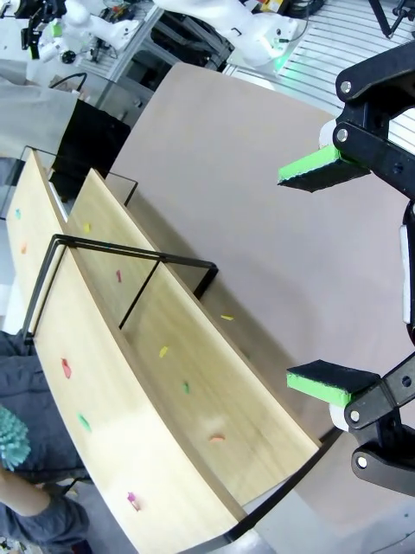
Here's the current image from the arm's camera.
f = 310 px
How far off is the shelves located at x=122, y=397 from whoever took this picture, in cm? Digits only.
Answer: 29.8
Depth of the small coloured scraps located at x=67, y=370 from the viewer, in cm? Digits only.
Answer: 37.5
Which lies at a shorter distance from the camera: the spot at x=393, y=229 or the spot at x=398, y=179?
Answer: spot at x=398, y=179
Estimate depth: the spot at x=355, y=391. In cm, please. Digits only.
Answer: 9.1
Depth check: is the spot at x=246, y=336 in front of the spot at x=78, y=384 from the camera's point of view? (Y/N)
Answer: N
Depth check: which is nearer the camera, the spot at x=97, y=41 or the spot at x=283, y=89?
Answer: spot at x=283, y=89
